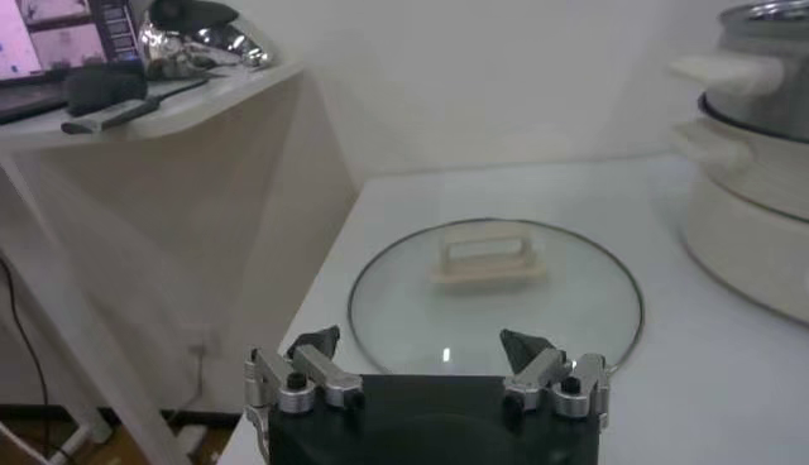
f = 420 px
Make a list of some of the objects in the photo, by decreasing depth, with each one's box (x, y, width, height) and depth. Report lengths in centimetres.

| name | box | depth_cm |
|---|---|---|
| white power plug | [182, 323, 35, 32] | 100.7 |
| white desk | [0, 61, 301, 404] | 76.0 |
| laptop | [0, 0, 140, 124] | 64.3 |
| glass pot lid | [349, 219, 294, 156] | 41.5 |
| black plastic object | [64, 67, 84, 49] | 41.5 |
| white desk | [282, 157, 527, 308] | 30.2 |

